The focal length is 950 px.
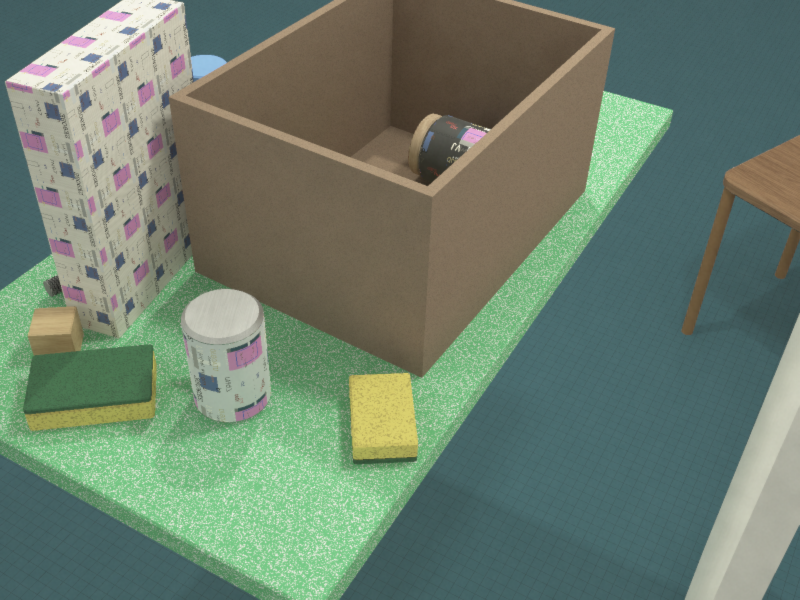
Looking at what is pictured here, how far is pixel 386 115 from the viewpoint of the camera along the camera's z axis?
4.230 ft

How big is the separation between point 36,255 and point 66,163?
1.812m

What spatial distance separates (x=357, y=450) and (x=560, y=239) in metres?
0.416

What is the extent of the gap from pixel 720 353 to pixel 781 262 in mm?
379

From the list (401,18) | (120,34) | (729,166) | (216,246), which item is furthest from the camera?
(729,166)

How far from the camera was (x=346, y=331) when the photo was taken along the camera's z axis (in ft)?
3.195

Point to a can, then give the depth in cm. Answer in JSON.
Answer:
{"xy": [227, 354], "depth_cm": 83.5}

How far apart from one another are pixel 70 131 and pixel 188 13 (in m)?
3.066

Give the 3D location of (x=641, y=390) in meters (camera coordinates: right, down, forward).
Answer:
(0.564, 0.211, 2.206)

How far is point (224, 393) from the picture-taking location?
0.866 metres

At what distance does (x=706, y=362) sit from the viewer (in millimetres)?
2282

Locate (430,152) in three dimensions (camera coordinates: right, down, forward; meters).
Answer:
(0.037, -0.179, 1.147)

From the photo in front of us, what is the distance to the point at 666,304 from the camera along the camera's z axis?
8.005 ft

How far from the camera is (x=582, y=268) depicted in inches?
100.12

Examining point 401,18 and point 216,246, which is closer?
point 216,246

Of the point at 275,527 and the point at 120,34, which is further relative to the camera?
the point at 120,34

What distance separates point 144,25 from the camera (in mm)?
896

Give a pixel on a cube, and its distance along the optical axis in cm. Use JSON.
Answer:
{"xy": [55, 330], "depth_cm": 92.8}

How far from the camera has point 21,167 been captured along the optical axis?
2.842 m
